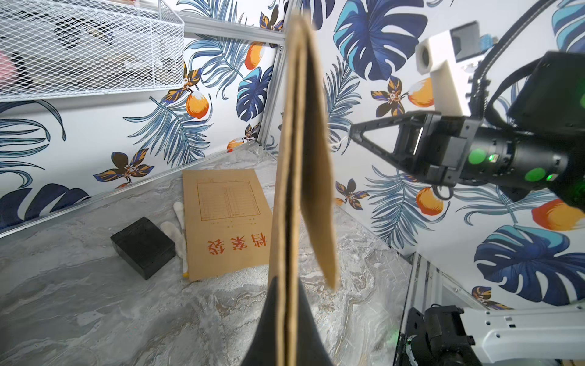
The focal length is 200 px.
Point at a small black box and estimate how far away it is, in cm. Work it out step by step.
Pixel: (143, 244)
Opposite edges: (125, 227), (163, 265)
Size in pixels = √((163 − 125)² + (265 − 227)²) = 54 px
Physical size ≈ 10.9 cm
Distance = focal length × physical size ÷ size in pixels = 200 × 10.9 ÷ 54 = 40.4 cm
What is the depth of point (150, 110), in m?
0.499
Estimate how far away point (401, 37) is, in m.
0.549
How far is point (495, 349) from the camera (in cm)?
33.8
